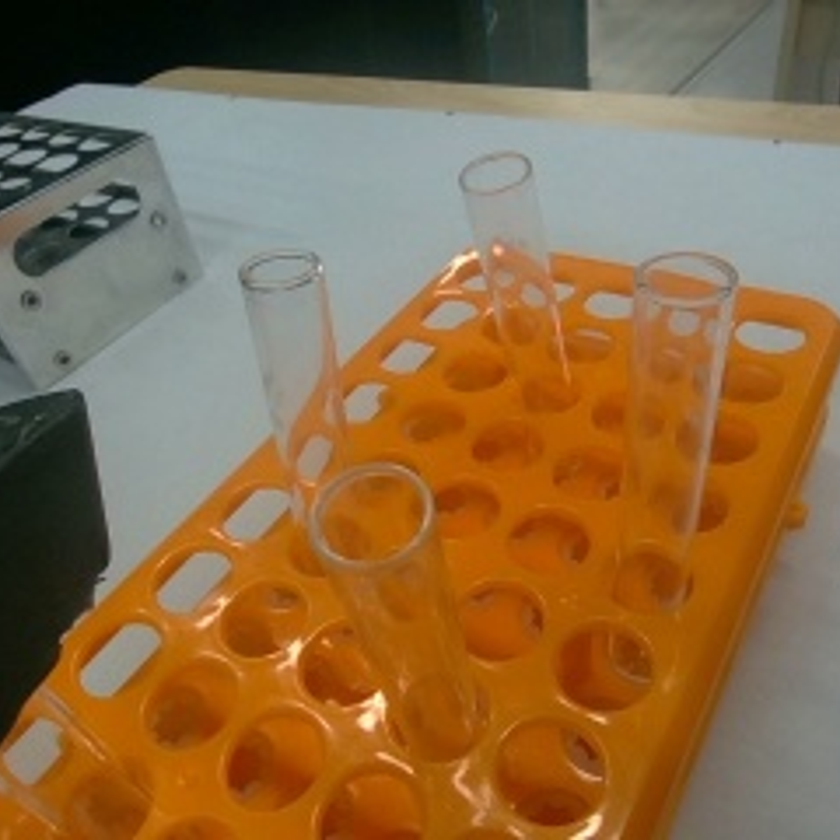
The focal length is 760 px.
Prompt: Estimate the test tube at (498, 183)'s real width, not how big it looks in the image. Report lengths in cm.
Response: 1.3

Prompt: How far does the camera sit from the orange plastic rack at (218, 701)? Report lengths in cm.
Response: 15.5

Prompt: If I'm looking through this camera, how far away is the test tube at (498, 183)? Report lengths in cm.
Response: 15.9

